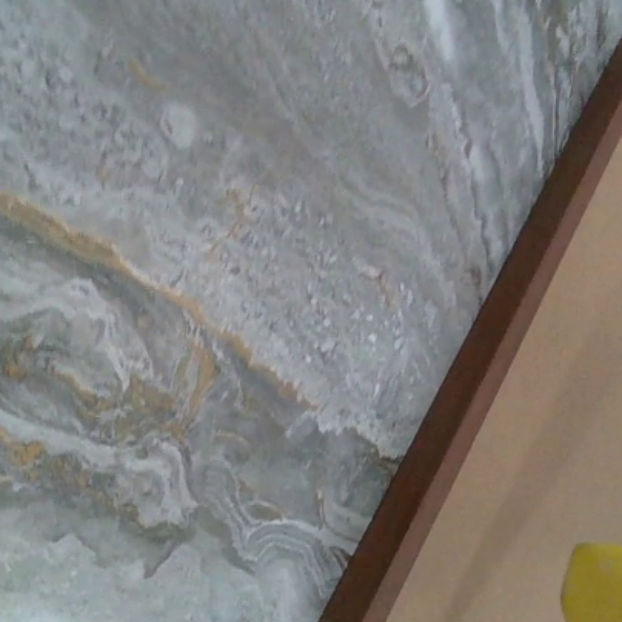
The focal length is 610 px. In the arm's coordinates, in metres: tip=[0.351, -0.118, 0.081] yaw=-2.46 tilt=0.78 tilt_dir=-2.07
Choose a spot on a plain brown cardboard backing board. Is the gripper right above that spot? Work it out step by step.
Plain brown cardboard backing board: pixel (565, 465)
Spot straight below the gripper: (74, 464)
Offset right in the image ≈ 0.275 m
Offset up in the image ≈ -0.070 m
Image right, in the arm's axes = (cos(yaw), sin(yaw)) = (cos(-2.46), sin(-2.46)) = (-0.777, -0.630)
Image up, in the arm's axes = (-sin(yaw), cos(yaw)) = (0.630, -0.777)
Move = offset right × image right + offset up × image up = 0.275 × (-0.777, -0.630) + (-0.070) × (0.630, -0.777) = (-0.258, -0.119) m
Goal = tip + move = (0.351, -0.118) + (-0.258, -0.119) = (0.093, -0.237) m
Distance to move = √((-0.258)² + (-0.119)²) = 0.284 m
Lined up (within 0.02 m)? 0.284 ≥ 0.02, so no
